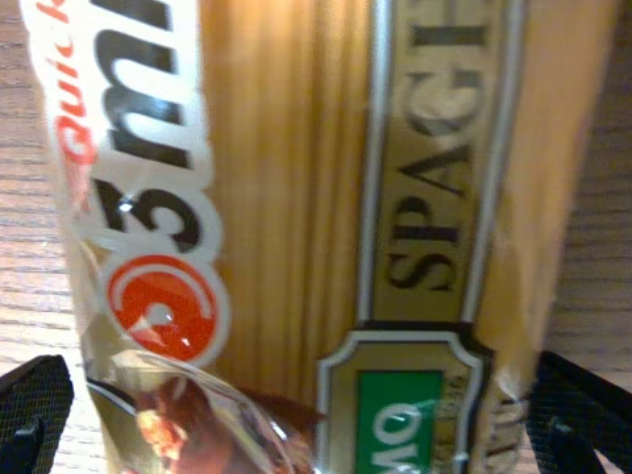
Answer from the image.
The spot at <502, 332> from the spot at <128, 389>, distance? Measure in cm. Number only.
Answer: 6.0
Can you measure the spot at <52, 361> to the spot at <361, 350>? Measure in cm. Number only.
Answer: 6.7
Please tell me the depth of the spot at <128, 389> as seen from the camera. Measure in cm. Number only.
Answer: 6.9
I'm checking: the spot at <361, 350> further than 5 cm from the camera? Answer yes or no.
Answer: Yes
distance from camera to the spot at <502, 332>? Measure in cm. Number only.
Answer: 6.4
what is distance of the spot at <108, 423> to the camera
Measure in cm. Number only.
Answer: 7.5
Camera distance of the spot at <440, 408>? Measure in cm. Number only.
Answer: 6.7
